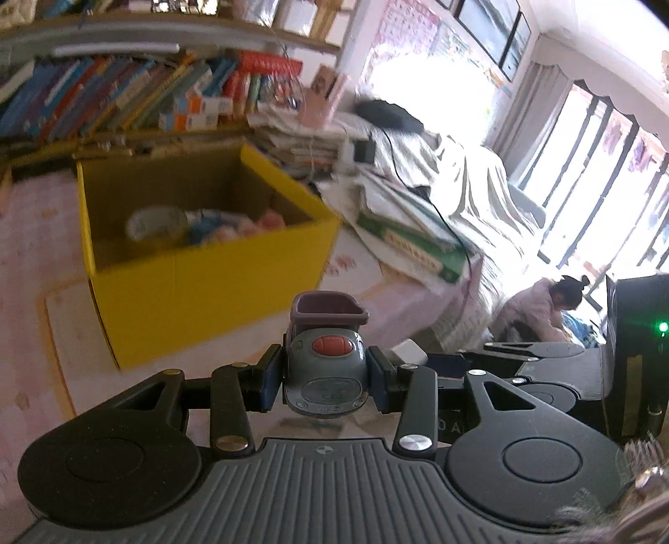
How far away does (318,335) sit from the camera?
0.131m

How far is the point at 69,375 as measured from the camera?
0.679 ft

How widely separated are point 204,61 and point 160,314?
706 mm

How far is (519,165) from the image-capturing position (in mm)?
2949

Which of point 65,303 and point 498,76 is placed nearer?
point 65,303

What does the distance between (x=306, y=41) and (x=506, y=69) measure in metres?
2.555

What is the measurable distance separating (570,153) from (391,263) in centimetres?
380.9

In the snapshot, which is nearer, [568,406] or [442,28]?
[568,406]

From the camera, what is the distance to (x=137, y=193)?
13.44 inches

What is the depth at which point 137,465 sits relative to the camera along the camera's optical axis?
0.047 metres

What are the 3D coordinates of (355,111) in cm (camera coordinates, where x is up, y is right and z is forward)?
(78.7, 15.4, 132.5)

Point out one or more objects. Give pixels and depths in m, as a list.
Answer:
- yellow cardboard box (200, 288): 0.241 m
- child (548, 305): 1.307 m

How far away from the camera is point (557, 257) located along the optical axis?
10.268ft

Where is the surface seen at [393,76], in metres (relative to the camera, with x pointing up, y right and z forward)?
(1.034, 0.360, 1.335)

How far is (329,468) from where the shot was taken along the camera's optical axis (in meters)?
0.053

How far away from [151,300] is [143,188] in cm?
21.1

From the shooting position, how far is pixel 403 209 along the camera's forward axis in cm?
58.0

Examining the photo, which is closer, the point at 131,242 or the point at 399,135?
the point at 131,242
